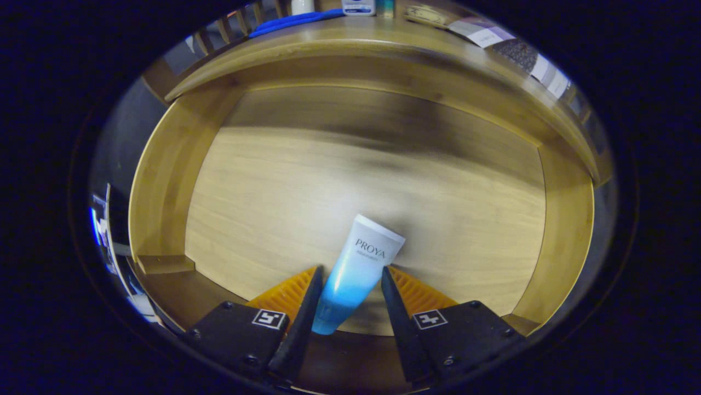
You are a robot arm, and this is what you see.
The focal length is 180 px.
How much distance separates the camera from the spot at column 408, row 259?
15.3 centimeters.

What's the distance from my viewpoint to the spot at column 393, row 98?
17.7 centimeters.

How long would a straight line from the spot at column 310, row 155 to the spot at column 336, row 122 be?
5.2 centimeters.

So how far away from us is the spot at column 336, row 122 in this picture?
17.5 centimeters.

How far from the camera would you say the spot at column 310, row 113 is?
17.8 centimeters.

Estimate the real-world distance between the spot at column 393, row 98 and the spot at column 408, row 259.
20.6 centimeters.

